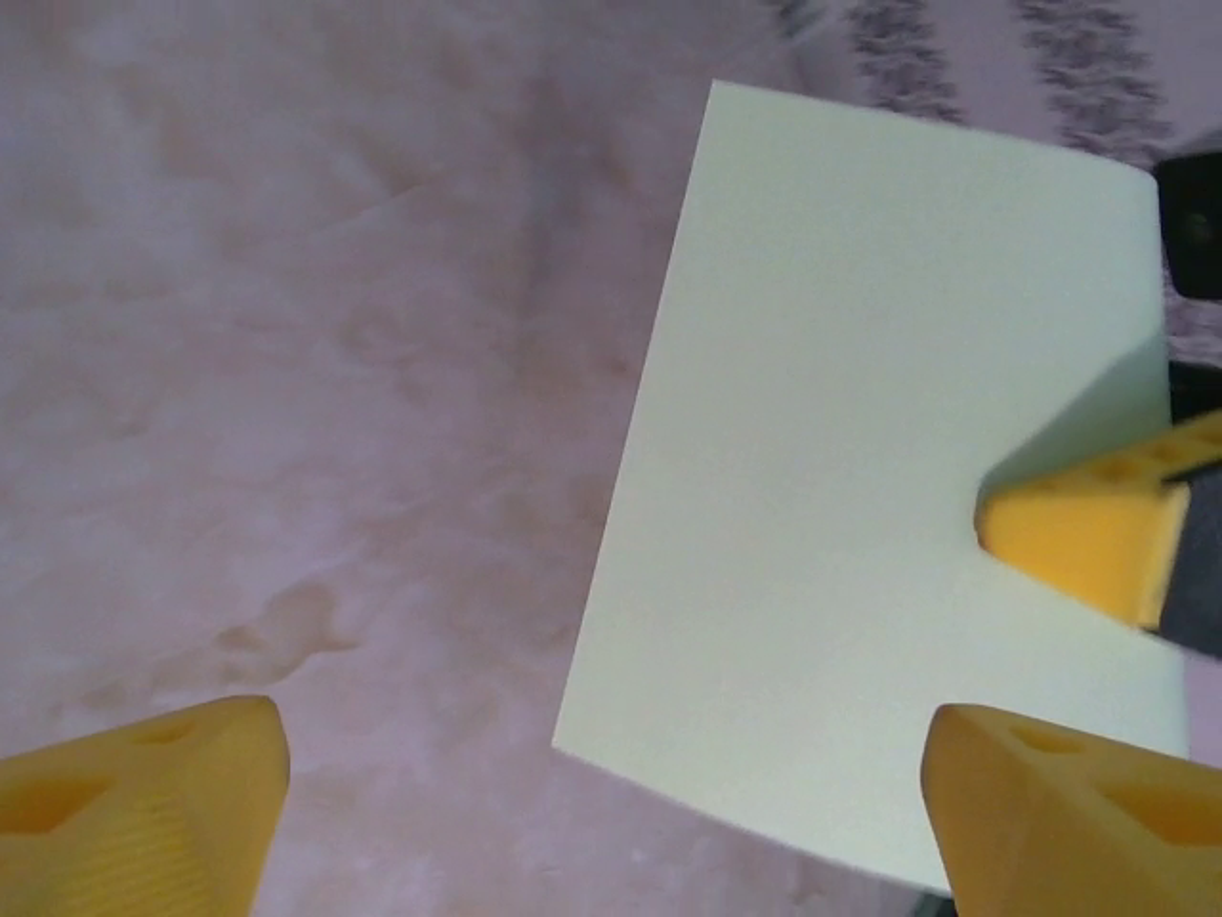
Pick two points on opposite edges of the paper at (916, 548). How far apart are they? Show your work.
True span ≈ 17.6 cm
Opposite edges: (841, 860), (1016, 140)
Span in the image = √((1016 − 841)² + (860 − 140)²) = 741 px
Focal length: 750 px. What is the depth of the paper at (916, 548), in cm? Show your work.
Distance from the camera = focal length × true span / span in the image = 750 × 17.6 / 741 = 17.8 cm
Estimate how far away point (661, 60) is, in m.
0.521
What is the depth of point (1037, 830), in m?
0.072
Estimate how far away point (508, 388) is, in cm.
33.5
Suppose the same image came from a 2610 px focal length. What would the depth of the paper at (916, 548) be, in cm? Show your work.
Distance from the camera = focal length × true span / span in the image = 2610 × 17.6 / 741 = 62.0 cm
